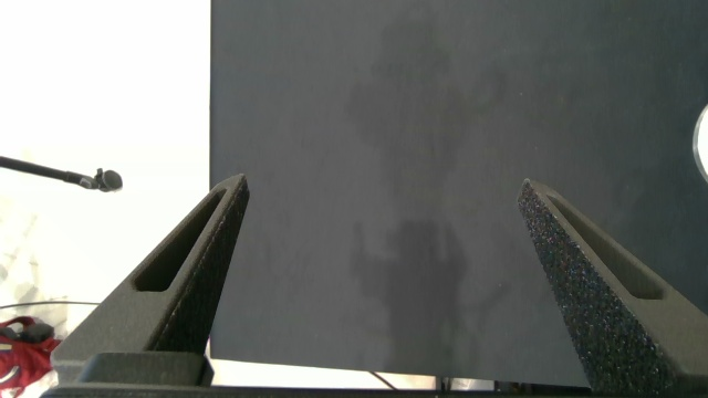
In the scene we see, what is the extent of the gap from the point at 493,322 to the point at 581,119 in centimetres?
24.2

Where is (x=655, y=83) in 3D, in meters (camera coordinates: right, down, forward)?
(0.318, -0.122, 0.375)

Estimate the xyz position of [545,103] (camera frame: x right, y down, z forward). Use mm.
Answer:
(211, -105, 392)

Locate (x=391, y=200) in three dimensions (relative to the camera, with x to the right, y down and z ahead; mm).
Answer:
(43, 2, 419)

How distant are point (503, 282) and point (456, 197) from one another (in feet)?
0.355

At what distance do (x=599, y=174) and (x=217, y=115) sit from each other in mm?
452

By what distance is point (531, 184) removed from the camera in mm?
119

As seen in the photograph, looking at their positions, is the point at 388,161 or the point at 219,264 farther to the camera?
the point at 388,161

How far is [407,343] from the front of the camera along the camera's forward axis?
16.34 inches

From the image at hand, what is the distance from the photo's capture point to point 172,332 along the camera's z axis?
0.073m

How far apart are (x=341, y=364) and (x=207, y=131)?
33.6 cm

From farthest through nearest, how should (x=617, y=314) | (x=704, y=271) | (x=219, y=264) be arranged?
(x=704, y=271) → (x=219, y=264) → (x=617, y=314)

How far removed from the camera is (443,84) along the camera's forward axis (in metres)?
0.409

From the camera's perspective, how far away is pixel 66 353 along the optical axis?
0.068 m

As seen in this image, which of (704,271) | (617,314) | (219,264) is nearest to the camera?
(617,314)

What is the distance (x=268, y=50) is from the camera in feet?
1.458

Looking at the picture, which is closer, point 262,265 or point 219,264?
point 219,264

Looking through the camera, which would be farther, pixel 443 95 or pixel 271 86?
pixel 271 86

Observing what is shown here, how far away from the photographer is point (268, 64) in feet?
1.457

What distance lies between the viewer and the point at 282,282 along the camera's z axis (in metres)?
0.440

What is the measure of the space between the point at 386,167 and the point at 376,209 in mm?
51

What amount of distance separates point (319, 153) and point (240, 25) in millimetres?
193

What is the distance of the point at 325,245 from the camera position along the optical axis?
0.432 meters
